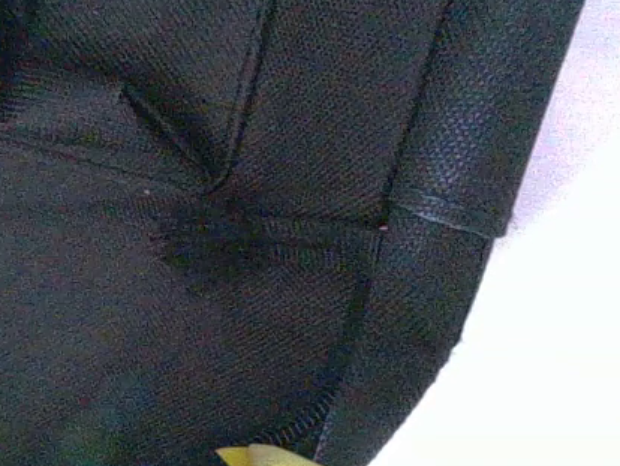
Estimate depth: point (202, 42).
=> 13.2 cm.
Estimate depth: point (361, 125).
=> 13.0 cm.
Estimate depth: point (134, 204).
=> 13.9 cm.
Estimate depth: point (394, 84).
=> 12.7 cm.
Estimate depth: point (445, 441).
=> 19.3 cm.
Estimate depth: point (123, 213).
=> 14.0 cm.
